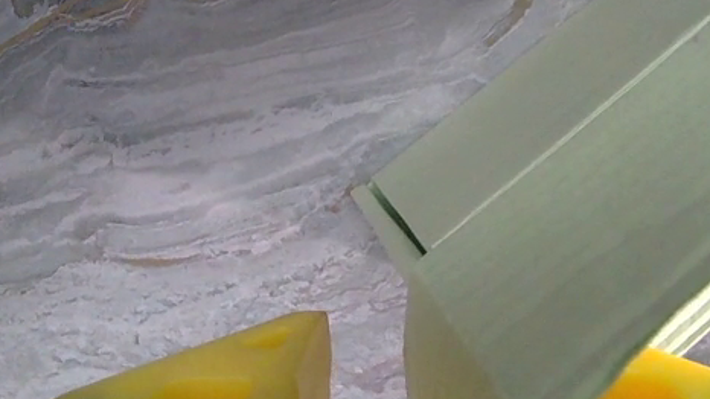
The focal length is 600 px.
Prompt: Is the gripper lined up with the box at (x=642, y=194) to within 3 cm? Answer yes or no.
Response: no

